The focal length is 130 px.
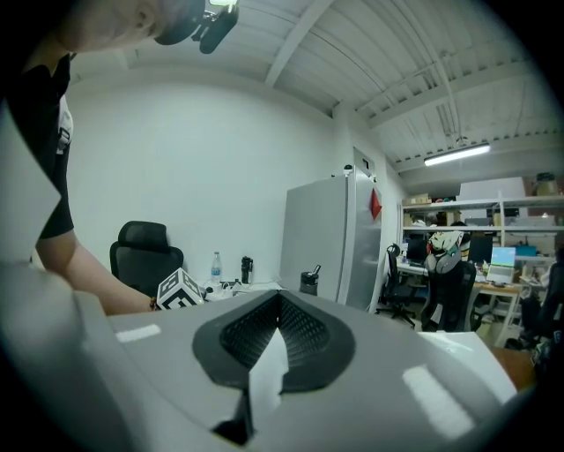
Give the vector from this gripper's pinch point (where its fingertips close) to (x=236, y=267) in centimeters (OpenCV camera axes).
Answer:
(-32.6, 27.4, 84.3)

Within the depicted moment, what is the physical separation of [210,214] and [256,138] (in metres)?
0.749

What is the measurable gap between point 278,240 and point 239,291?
0.502 m

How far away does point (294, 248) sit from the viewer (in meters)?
0.894

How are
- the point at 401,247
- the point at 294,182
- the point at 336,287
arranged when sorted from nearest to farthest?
the point at 336,287, the point at 294,182, the point at 401,247

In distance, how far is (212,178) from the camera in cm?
88.1

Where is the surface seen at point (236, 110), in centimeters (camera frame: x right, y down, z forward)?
(-39.2, -100.9, 93.5)

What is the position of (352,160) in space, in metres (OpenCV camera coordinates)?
(0.744, -0.671, 1.213)

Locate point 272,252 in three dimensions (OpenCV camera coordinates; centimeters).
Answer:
(-6.6, 23.2, 107.0)

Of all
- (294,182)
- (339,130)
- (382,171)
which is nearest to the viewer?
(294,182)

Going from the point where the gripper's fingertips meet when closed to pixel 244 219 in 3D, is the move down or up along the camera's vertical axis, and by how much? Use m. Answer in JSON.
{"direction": "up", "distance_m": 0.092}

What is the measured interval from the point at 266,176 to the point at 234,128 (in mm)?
497

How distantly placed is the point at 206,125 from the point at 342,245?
128.8cm

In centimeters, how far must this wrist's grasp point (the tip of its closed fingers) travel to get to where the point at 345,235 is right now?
59.1

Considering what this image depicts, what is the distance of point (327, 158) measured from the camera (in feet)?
4.422

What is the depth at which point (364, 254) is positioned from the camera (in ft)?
2.090

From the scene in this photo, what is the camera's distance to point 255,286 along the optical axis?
0.906 metres

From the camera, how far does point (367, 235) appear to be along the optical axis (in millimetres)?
659

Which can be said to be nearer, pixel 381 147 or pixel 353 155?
pixel 353 155

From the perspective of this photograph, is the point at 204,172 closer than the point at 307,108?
Yes

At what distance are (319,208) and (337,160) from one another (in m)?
0.982

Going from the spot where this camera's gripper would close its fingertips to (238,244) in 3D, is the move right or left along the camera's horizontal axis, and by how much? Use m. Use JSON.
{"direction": "left", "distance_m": 0.309}

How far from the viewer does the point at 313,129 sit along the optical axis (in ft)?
4.198

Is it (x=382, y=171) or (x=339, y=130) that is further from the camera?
(x=382, y=171)

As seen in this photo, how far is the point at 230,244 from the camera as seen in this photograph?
0.935 meters

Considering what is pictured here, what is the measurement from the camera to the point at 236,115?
3.076 ft

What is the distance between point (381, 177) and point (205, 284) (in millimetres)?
2264
